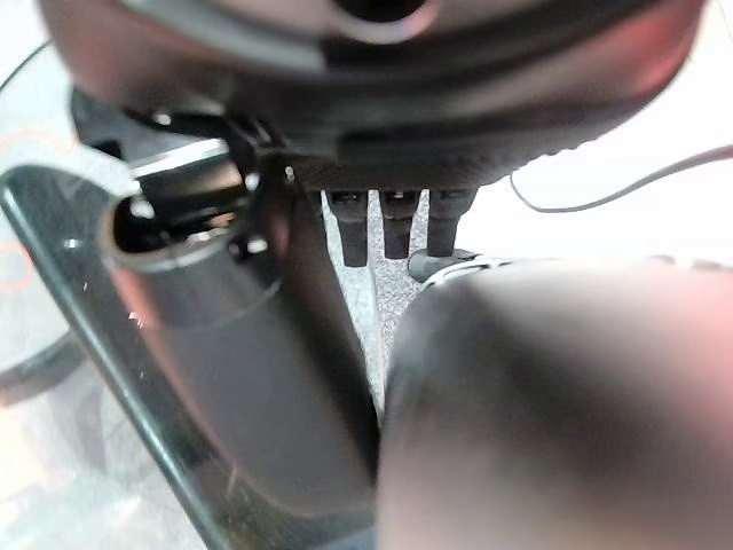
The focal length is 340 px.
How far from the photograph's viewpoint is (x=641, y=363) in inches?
3.60

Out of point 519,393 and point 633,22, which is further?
point 519,393

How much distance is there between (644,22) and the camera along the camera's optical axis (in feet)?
0.134

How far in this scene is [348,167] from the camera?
2.41 inches

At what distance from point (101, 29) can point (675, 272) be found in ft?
0.579

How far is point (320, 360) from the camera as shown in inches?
2.55

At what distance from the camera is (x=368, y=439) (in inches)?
3.31

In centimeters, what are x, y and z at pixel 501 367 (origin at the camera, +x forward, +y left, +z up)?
(10.4, -4.1, -2.5)

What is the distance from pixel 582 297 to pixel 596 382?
40 millimetres

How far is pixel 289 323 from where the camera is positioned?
5.7cm

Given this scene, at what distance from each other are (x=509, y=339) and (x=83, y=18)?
0.388 feet

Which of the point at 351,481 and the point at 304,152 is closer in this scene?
the point at 304,152

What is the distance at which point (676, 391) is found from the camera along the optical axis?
0.268 ft

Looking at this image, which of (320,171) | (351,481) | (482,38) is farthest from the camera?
(351,481)

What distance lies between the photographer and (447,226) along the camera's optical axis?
0.140 meters

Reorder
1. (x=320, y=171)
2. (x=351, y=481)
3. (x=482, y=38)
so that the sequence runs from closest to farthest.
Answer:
(x=482, y=38)
(x=320, y=171)
(x=351, y=481)

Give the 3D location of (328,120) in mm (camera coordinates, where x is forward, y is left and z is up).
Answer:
(50, 5, 24)

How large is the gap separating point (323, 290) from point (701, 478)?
0.082m

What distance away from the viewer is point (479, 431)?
89 mm

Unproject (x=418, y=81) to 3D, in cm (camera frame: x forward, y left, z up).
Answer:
(4.5, -0.7, 2.6)

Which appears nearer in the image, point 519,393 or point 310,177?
point 310,177
